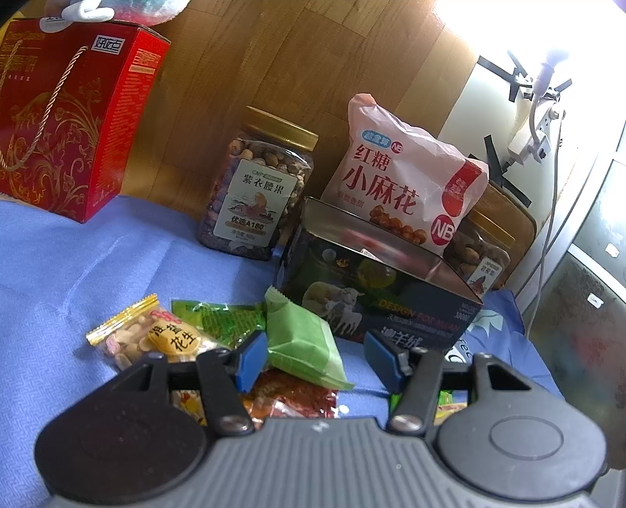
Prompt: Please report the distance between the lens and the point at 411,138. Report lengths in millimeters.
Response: 319 mm

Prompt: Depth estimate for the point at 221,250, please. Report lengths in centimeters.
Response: 30.2 cm

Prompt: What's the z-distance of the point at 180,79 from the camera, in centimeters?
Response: 27.0 cm

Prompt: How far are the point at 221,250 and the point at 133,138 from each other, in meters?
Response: 0.176 m

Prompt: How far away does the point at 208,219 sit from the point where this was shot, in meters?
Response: 0.287 m

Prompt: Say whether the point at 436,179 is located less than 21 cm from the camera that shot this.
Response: nope

